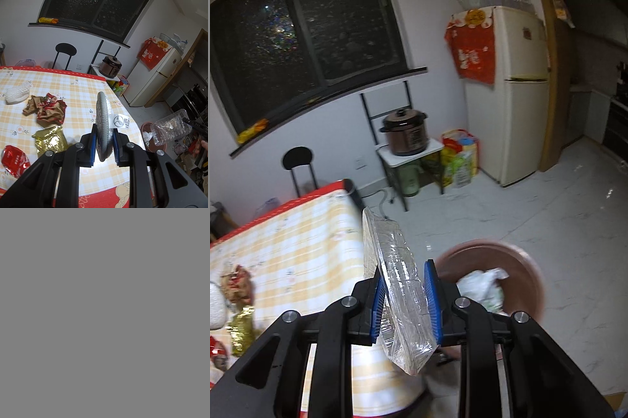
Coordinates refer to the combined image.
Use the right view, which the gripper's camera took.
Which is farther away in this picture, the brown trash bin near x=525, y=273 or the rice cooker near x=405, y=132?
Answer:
The rice cooker, I'd say.
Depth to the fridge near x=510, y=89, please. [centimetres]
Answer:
I'd estimate 94.4 cm.
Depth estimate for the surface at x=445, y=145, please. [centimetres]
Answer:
Its depth is about 158.8 cm.
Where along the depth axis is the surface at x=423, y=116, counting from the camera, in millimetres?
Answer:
It's about 1131 mm away.
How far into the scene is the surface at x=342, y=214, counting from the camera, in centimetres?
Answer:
Roughly 48.2 cm from the viewpoint.
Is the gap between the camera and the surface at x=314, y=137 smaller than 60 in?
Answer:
yep
